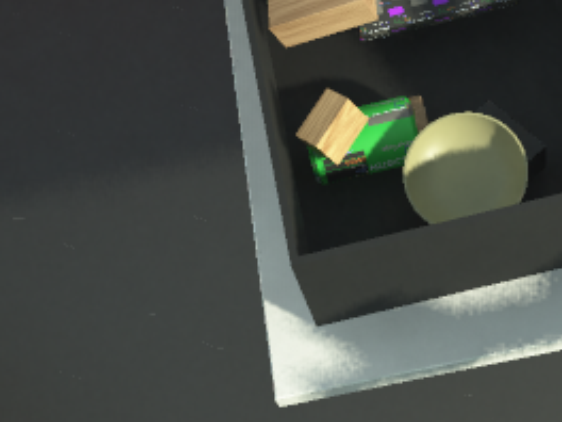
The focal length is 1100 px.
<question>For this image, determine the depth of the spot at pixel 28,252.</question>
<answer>243 cm</answer>
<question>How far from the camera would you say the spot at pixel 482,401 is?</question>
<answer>210 cm</answer>
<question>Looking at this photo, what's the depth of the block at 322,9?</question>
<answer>131 cm</answer>
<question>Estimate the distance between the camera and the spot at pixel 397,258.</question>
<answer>116 cm</answer>
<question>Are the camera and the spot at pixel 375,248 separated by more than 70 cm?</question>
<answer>yes</answer>
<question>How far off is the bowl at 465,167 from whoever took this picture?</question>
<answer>126 cm</answer>
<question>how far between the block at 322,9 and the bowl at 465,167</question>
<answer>26 cm</answer>
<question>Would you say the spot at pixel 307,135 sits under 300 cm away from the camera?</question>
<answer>yes</answer>
